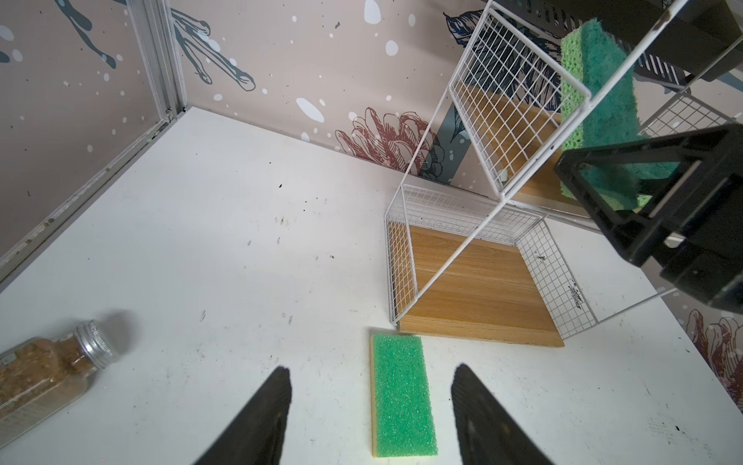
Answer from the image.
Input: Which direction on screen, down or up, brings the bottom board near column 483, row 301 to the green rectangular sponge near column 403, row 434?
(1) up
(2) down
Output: 2
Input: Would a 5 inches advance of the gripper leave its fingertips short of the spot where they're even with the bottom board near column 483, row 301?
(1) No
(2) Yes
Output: 2
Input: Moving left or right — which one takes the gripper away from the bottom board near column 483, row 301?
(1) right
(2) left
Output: 2
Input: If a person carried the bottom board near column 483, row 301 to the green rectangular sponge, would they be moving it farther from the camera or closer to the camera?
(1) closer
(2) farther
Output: 1
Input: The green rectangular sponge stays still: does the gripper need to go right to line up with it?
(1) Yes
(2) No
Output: 1
